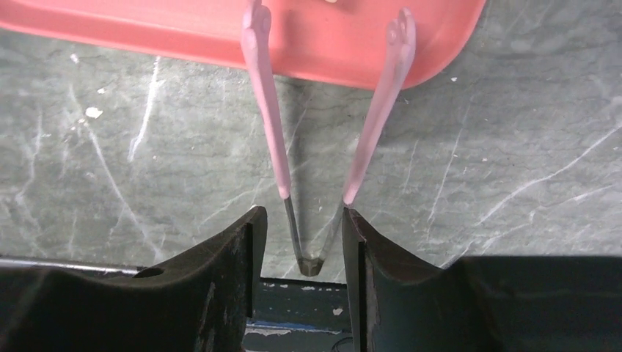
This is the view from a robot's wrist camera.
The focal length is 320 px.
Input: In this gripper-camera shot, is the pink tray located at [327, 36] positioned within 4.3 centimetres of the fingertips, measured point to point?
Output: no
Input: Name the horizontal side of the pink tweezers located at [257, 17], as seen in the picture, where the gripper is.
Output: right
